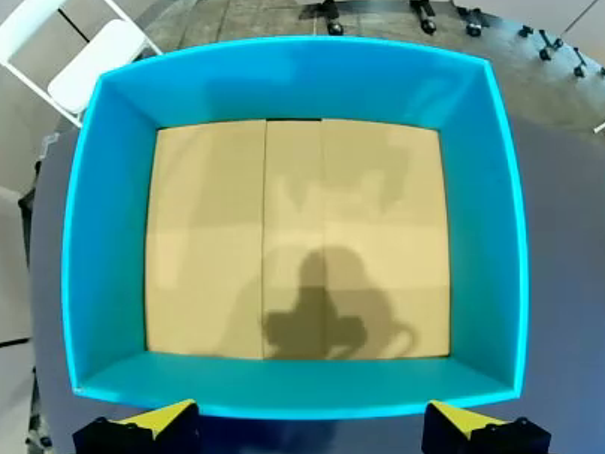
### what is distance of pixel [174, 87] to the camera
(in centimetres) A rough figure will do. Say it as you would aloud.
Twenty-nine centimetres.

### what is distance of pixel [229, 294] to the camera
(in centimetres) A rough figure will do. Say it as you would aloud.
Thirty-four centimetres.

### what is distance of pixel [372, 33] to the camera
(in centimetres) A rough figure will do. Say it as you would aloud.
One hundred thirty-three centimetres.

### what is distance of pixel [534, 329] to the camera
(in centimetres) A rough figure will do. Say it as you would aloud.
Thirty-two centimetres.

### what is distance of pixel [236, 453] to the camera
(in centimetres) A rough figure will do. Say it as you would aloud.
Thirty centimetres.

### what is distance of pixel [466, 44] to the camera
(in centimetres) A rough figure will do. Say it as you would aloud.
One hundred thirty-three centimetres.

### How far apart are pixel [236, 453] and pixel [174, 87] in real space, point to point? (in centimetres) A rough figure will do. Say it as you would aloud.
Forty-two centimetres.

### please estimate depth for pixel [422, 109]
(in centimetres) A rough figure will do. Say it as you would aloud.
Thirty-three centimetres.

